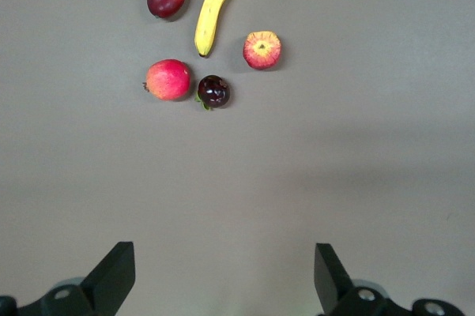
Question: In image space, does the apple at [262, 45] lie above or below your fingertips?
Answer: In the photo, the apple at [262, 45] is above the fingertips.

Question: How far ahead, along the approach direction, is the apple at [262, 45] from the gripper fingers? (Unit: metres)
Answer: Estimated 0.381 metres.

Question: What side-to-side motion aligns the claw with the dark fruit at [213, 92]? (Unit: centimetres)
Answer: Looks like 4.4 centimetres left.

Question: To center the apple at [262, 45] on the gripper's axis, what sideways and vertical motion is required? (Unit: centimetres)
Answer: Shift 4.3 centimetres right and 19.8 centimetres up.

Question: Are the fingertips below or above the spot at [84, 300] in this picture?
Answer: In the picture, the fingertips are above the spot at [84, 300].

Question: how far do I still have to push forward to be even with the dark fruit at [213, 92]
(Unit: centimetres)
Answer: About 40.2 centimetres along the axis.

